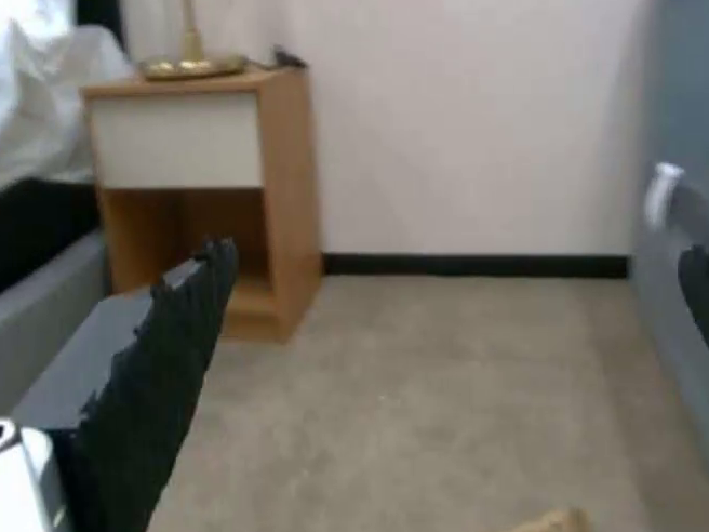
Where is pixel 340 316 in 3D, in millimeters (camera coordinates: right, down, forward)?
(-28, 92, 1284)

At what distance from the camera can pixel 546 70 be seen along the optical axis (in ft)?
4.009

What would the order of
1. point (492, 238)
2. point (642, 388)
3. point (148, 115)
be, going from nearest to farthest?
point (642, 388), point (148, 115), point (492, 238)

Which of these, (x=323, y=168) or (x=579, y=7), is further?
(x=323, y=168)

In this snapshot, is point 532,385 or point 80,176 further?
point 80,176

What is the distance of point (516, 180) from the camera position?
1302 mm

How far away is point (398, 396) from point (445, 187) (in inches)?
20.09

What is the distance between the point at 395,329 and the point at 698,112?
73.8 centimetres

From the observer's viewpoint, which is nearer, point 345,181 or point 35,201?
point 35,201

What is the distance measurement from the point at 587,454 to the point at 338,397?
456 millimetres

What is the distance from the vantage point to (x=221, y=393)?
1070 mm

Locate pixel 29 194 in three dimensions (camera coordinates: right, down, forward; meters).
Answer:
(-0.620, -0.104, 1.076)

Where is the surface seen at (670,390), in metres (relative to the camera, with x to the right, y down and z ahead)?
(0.592, 0.176, 0.919)

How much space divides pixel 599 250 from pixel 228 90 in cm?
93.5

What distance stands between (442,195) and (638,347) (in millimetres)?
551

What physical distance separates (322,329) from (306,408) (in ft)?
0.841

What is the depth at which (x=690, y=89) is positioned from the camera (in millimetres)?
1014

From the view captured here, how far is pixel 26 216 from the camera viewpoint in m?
1.066

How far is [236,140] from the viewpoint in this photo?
1095 millimetres

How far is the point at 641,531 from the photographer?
27.17 inches

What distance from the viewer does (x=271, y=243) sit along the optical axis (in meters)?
1.146

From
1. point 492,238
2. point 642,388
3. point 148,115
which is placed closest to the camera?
point 642,388

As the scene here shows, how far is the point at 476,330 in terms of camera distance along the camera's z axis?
1168 mm
